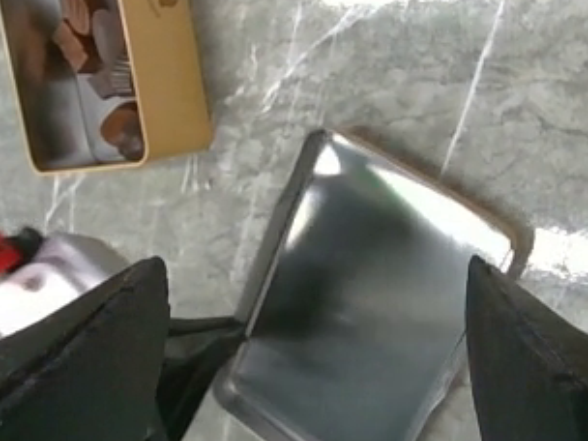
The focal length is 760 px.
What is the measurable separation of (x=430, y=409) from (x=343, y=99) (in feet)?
0.55

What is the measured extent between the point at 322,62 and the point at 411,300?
13.1 cm

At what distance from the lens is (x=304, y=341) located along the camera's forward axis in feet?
1.46

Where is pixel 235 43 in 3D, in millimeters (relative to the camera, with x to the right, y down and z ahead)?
(-33, -99, 426)

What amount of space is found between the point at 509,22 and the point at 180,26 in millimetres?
194

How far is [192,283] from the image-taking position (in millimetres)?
494

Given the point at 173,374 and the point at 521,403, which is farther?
the point at 173,374

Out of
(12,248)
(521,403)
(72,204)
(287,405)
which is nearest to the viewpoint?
(521,403)

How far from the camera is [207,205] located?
0.47 m

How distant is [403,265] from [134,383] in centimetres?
27.3

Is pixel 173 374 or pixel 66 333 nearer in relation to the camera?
pixel 66 333

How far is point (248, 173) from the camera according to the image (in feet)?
1.45

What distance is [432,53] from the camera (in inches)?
13.87

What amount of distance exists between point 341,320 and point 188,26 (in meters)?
0.19

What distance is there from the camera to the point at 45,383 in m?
0.09

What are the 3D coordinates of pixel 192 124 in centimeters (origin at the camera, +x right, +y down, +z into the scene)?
(-5.8, -5.5, 44.0)

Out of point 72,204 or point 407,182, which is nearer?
point 407,182

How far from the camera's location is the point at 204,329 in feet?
1.35

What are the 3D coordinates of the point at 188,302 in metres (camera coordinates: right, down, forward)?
(-0.068, 0.053, 0.501)

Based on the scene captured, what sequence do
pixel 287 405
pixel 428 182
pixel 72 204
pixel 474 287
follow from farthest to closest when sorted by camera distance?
pixel 72 204
pixel 287 405
pixel 428 182
pixel 474 287

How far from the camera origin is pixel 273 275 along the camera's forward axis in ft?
1.47

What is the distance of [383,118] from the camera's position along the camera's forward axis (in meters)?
0.38

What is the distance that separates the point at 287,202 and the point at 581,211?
0.17 m
